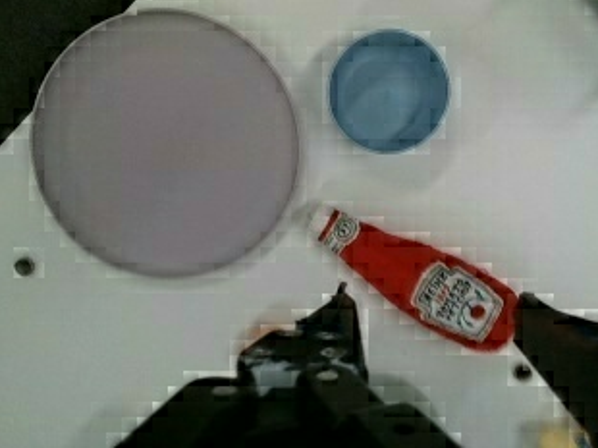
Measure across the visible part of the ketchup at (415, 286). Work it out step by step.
Real span ≈ 6.4 cm
Edges: (403, 311), (435, 247)
Span in the image = √((435 - 403)² + (311 - 247)²) = 72 px
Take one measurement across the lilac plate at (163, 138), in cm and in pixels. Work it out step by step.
Real span ≈ 23.7 cm
Edges: (31, 142), (298, 142)
Span in the image = 298 - 31 = 267 px
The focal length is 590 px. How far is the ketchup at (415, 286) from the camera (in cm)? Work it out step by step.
Depth = focal length × real span / span in the image = 590 × 6.4 / 72 = 52.4 cm
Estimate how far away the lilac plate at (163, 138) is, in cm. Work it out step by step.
Depth = focal length × real span / span in the image = 590 × 23.7 / 267 = 52.4 cm
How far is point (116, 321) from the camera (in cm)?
56.0
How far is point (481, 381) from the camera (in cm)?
56.2
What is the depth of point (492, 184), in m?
0.570
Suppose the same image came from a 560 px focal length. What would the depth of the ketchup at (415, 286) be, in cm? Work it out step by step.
Depth = focal length × real span / span in the image = 560 × 6.4 / 72 = 49.8 cm
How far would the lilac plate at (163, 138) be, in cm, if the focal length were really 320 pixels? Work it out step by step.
Depth = focal length × real span / span in the image = 320 × 23.7 / 267 = 28.4 cm
